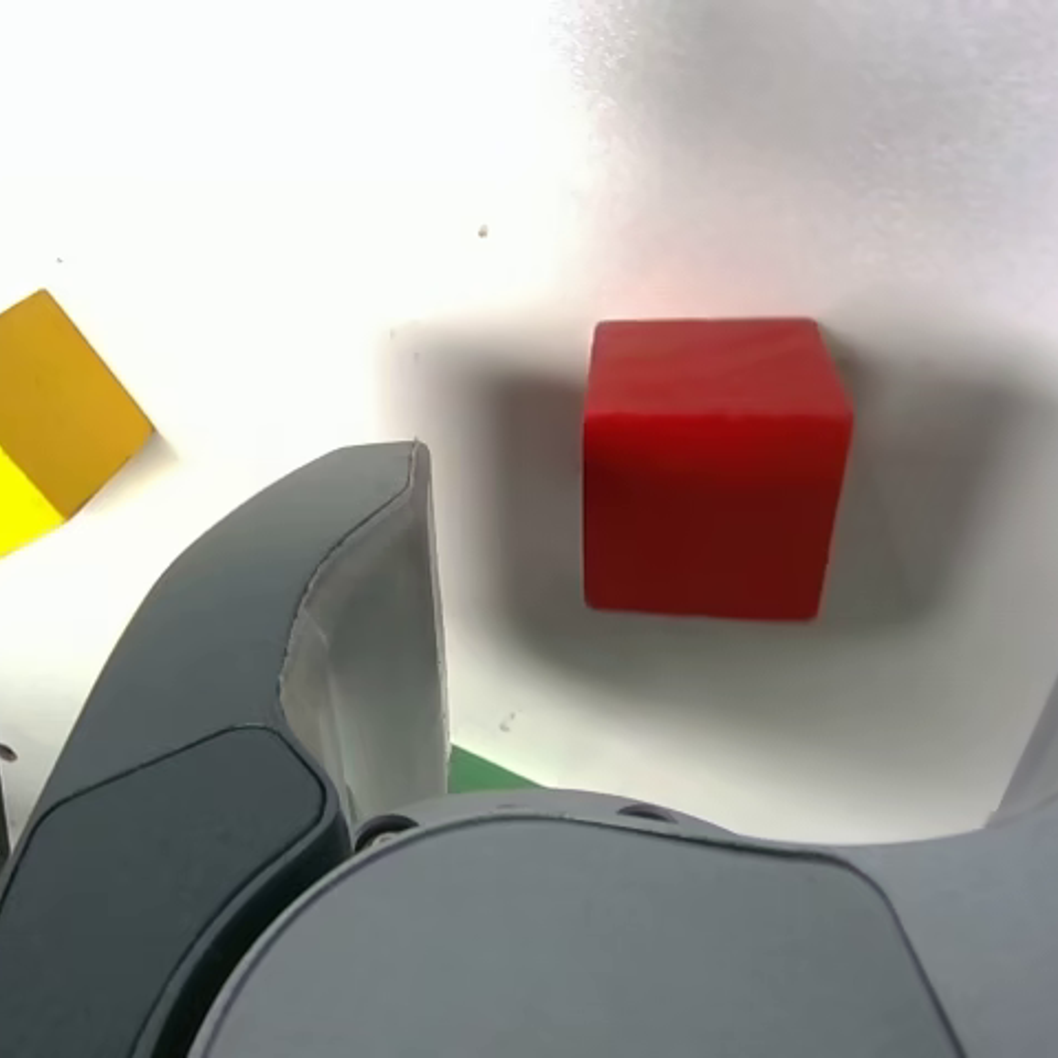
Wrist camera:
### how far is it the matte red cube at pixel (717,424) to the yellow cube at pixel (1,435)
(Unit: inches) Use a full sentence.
The Euclidean distance from the matte red cube at pixel (717,424) to the yellow cube at pixel (1,435) measures 5.3 inches.

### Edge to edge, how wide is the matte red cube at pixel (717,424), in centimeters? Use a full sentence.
The matte red cube at pixel (717,424) has a width of 3.9 centimeters.

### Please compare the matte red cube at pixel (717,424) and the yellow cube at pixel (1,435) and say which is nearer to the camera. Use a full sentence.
Out of the matte red cube at pixel (717,424) and the yellow cube at pixel (1,435), closest to the camera is the matte red cube.

